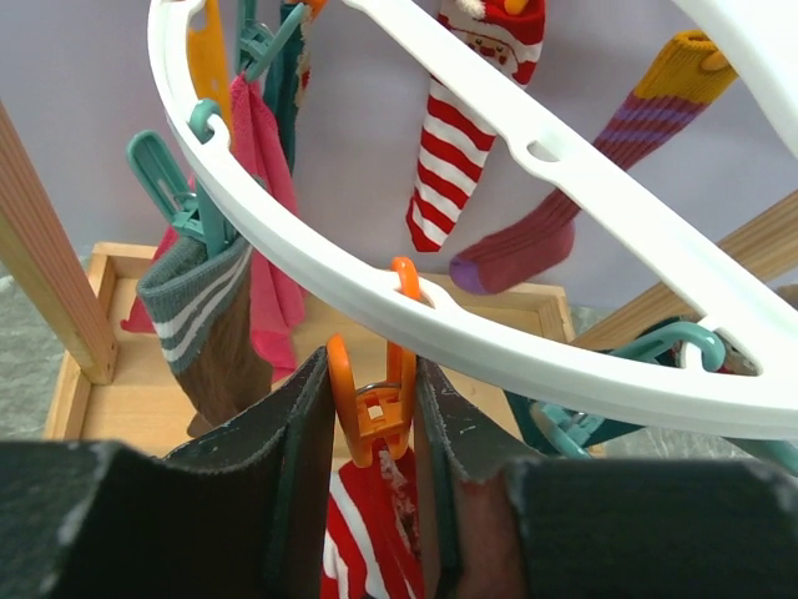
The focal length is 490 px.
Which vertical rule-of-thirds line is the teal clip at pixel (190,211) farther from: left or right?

right

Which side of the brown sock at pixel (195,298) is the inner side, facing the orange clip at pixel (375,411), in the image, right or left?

right

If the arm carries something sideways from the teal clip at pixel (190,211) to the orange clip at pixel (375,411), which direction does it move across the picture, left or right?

right

